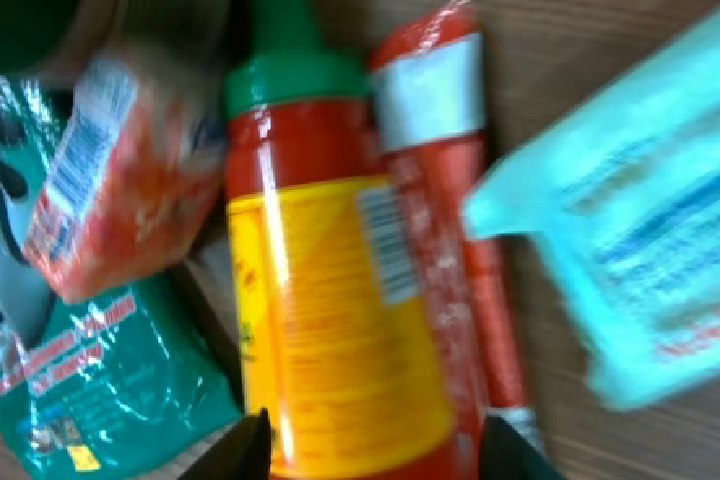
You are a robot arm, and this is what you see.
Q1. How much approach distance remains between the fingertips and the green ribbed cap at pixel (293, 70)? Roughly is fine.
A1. 3 inches

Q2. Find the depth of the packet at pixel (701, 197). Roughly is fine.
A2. 5 inches

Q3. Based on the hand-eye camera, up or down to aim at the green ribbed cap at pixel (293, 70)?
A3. up

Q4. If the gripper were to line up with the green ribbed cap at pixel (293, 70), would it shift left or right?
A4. left

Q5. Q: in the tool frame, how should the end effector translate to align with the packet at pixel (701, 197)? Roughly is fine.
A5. 3 inches right, 1 inch up

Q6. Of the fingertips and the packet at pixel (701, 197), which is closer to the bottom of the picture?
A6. the fingertips

